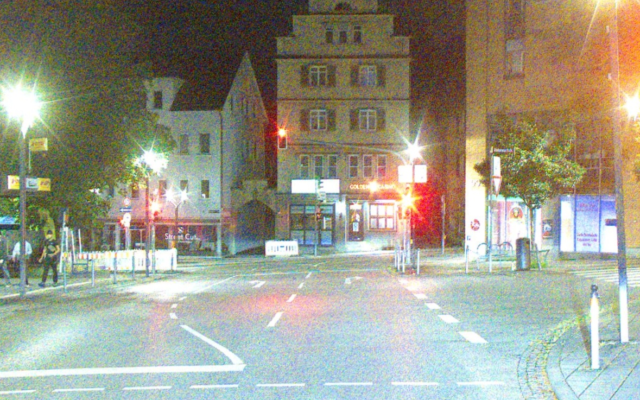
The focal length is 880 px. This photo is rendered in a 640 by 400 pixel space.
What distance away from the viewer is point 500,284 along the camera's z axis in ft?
79.8

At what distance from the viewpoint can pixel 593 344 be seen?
454 inches

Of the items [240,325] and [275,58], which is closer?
[240,325]

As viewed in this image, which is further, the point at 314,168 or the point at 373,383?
the point at 314,168

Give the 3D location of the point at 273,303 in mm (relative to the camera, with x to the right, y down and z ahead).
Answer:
(-1113, 2372, 20985)

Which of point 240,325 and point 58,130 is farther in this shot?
point 58,130

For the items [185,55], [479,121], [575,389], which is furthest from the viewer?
[185,55]

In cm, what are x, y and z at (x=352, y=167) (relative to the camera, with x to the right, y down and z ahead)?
(233, -220, 6283)

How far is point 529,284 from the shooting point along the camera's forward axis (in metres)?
23.4

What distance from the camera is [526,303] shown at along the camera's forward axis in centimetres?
1832

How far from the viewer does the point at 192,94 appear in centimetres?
6333

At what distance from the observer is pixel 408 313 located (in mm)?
17218

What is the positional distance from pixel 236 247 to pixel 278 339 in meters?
50.6

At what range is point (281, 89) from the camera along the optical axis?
63104 mm

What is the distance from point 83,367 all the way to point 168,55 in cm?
5902

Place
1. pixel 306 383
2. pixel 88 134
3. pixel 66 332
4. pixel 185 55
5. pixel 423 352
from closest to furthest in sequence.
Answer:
pixel 306 383, pixel 423 352, pixel 66 332, pixel 88 134, pixel 185 55

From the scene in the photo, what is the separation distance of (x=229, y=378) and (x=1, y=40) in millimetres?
28467

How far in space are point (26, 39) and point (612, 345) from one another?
28884mm

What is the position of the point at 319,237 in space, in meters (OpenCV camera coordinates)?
(-0.02, 2.55, 62.98)

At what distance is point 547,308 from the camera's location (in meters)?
16.8

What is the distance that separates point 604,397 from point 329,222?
6157 centimetres

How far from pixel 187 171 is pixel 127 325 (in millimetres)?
46758

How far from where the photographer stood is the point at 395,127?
204 ft
